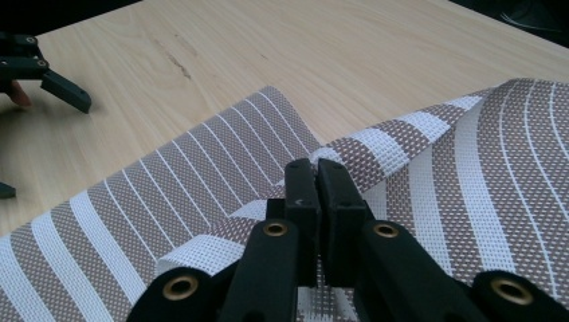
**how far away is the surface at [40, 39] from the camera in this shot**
That's 0.368 metres.

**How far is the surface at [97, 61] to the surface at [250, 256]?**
It comes to 0.370 metres.

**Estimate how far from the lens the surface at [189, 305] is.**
0.051 metres.

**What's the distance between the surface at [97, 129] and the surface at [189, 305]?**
About 0.274 metres.

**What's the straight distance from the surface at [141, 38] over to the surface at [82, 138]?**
Approximately 0.162 metres.

